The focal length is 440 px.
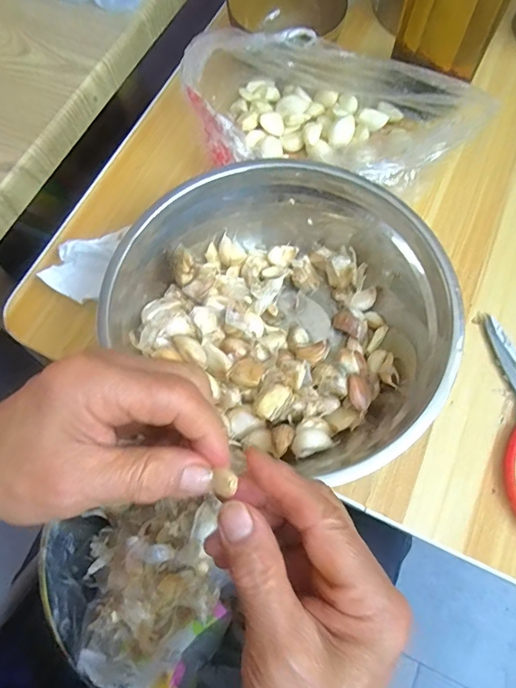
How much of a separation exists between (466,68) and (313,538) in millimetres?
457

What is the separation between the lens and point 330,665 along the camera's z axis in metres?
0.18

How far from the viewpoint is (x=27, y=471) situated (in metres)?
0.19

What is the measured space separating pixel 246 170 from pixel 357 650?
32.2cm

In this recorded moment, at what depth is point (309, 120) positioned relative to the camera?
44.7 cm

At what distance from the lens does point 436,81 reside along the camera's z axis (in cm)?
36.7

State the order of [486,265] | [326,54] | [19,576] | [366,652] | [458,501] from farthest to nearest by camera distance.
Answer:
[19,576], [486,265], [326,54], [458,501], [366,652]

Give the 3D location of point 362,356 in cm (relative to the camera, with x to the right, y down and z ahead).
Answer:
(8.6, 1.0, 36.5)

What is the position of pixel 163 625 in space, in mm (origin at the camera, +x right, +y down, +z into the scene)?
(-77, 229, 361)

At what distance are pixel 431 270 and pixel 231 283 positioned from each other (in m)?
0.16

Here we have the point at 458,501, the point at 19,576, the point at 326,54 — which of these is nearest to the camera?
the point at 458,501

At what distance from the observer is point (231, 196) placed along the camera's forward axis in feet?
1.22

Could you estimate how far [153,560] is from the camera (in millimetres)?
364

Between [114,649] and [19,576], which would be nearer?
[114,649]

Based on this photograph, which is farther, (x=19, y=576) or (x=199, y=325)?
(x=19, y=576)

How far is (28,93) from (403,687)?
1175mm

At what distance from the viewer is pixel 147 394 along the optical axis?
0.647 ft

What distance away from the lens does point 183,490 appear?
0.21 meters

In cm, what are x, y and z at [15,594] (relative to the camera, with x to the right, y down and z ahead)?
(-24.6, 25.5, 45.0)

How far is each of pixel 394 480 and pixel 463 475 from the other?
5.4cm

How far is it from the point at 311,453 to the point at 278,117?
33.4 centimetres

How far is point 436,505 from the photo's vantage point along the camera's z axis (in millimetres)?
336

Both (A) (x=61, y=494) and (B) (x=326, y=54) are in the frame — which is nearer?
(A) (x=61, y=494)
